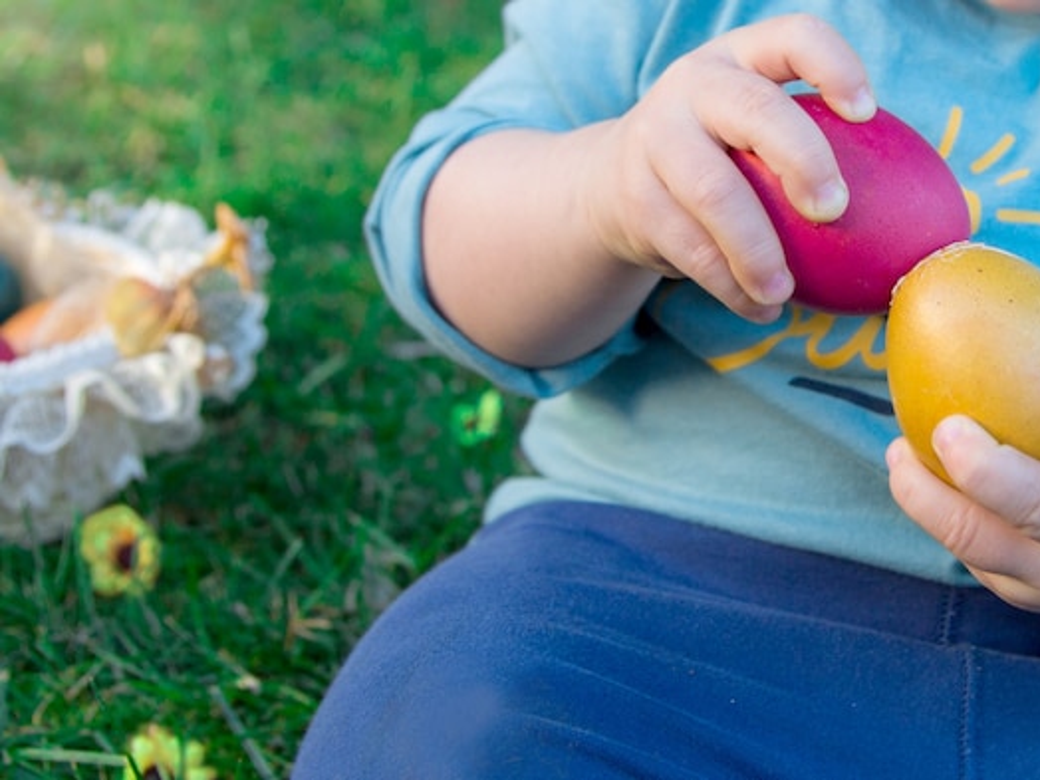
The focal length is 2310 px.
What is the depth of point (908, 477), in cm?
43.1
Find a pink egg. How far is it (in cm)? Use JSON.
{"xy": [872, 217], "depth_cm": 43.5}
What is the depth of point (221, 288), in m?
0.695
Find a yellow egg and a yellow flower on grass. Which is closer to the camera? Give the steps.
Yellow egg: pixel (997, 354), depth ≈ 41.5 cm
Yellow flower on grass: pixel (120, 550), depth ≈ 63.2 cm
Comparison: 41.5 < 63.2
Closer to the camera: yellow egg
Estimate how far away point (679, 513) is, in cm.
55.6
